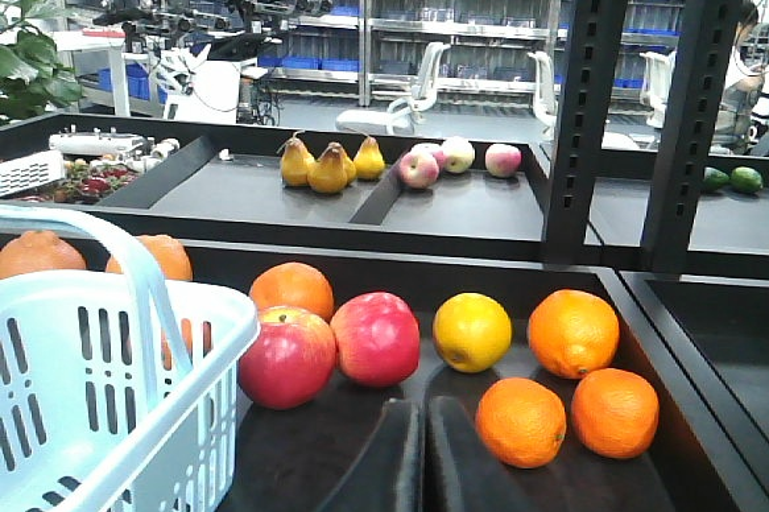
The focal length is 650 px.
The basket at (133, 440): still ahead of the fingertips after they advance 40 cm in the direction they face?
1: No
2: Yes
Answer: 1
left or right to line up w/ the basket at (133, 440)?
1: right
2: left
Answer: 2
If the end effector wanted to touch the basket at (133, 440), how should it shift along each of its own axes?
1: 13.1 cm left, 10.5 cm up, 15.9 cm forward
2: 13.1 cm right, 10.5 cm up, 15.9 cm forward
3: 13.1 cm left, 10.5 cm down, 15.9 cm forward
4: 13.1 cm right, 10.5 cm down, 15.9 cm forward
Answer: 3
